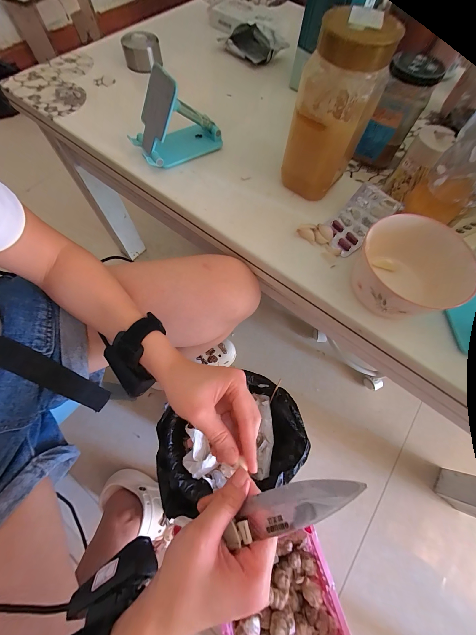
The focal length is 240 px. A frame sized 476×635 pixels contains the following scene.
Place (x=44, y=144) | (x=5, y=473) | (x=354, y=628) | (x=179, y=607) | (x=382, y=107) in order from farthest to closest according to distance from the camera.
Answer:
(x=44, y=144) > (x=354, y=628) > (x=382, y=107) > (x=5, y=473) > (x=179, y=607)

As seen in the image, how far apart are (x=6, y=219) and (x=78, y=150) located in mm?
275

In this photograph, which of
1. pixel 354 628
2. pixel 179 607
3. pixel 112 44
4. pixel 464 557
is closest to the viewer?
pixel 179 607

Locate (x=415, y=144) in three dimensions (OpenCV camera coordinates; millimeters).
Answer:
(225, -219, 298)

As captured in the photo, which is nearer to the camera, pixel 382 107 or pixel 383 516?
pixel 382 107

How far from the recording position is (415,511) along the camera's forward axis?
0.61m

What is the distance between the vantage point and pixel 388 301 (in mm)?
237

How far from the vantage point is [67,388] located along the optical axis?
32.6 centimetres

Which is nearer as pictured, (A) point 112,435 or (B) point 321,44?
(B) point 321,44

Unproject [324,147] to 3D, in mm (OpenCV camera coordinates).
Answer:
(104, -203, 282)

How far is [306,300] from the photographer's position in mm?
307

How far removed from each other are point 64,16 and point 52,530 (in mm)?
2026

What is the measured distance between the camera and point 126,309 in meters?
0.27

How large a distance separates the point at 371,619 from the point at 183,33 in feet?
4.69

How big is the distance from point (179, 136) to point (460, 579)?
3.698 feet

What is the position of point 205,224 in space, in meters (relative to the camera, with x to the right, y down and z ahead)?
(-0.045, -0.128, 0.326)

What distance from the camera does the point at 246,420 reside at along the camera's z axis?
8.52 inches

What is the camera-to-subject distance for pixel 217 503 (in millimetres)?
187

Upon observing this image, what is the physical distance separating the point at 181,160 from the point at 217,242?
5.78 inches

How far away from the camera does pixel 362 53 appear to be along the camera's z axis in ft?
0.70

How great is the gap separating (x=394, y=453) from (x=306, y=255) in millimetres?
666

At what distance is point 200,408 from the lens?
210 mm

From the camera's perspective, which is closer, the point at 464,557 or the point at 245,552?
the point at 245,552
